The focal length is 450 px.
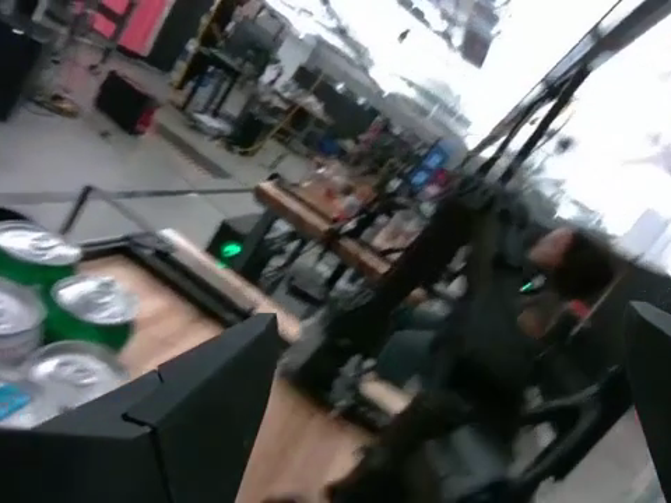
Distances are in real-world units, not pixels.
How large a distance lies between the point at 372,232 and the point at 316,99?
3.69m

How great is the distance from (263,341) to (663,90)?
4.86m

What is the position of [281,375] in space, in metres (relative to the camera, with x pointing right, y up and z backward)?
(-0.081, -0.190, -0.706)

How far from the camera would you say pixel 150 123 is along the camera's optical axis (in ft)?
14.88

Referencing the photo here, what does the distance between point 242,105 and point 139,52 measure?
55.09 inches

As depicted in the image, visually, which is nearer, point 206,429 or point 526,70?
point 206,429

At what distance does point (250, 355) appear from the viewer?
0.297 feet

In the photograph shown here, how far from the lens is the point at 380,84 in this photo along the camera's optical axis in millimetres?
5025

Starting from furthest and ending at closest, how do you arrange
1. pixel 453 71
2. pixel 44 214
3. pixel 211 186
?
pixel 453 71 → pixel 211 186 → pixel 44 214

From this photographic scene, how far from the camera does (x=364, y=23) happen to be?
4.99 meters

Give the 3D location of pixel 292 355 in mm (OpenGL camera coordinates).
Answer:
(-65, -164, -721)

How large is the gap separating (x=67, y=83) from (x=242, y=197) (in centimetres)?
182.3

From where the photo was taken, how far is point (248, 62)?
532.0cm

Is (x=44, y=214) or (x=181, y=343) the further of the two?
(x=44, y=214)

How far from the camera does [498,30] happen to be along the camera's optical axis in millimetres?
4434

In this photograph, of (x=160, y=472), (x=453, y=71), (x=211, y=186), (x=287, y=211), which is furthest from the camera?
(x=453, y=71)

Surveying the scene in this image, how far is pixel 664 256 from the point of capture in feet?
12.87

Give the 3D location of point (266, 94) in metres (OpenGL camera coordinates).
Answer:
(-0.785, 1.815, -5.338)

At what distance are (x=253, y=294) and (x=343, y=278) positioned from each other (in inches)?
74.84

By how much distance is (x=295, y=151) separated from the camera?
534.3 centimetres

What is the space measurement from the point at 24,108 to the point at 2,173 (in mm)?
1189

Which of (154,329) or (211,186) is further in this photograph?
(211,186)

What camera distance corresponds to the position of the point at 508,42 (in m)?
4.47
